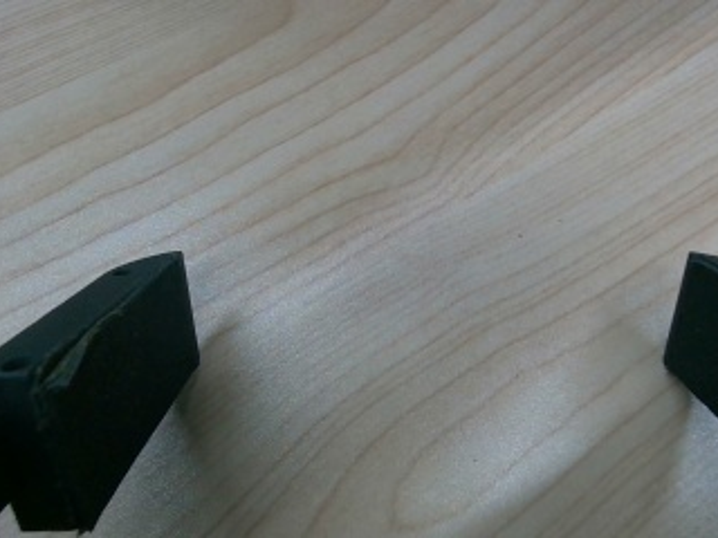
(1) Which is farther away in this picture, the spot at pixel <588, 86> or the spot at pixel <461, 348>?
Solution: spot at pixel <588, 86>
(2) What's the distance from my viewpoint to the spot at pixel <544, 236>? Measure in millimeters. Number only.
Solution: 143
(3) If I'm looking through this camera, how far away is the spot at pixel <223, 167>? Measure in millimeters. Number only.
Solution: 156
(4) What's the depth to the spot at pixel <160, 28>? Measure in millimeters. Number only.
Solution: 180
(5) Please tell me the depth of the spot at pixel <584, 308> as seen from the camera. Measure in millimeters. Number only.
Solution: 134
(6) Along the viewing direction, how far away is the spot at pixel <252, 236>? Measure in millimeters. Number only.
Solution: 146
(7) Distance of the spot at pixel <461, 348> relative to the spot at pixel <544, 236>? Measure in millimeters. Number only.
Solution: 44
